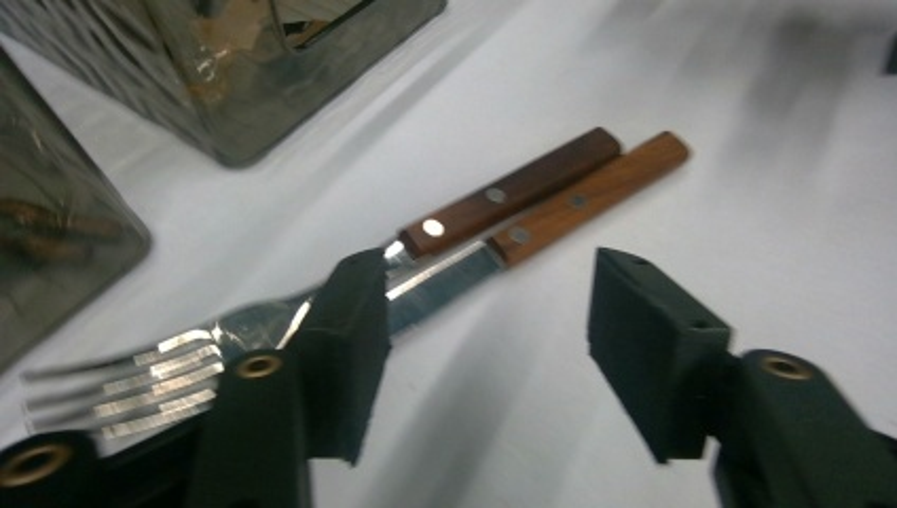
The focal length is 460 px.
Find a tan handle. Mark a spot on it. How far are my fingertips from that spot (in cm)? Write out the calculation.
Where the fingertips would meet: at (487, 284), depth: about 11.4 cm
Tan handle: at (625, 176), depth: about 17.4 cm
Forward = object depth - fingertip depth = 17.4 - 11.4 = 6.0 cm
Right of the fingertips: about 5.7 cm
Down from the fingertips: about -3.7 cm
Distance = sqrt(forward^2 + right^2 + down^2) = sqrt(6.0^2 + 5.7^2 + (-3.7)^2) = 9.1 cm
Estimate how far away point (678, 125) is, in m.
0.208
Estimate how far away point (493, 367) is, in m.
0.141
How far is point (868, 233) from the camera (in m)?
0.183
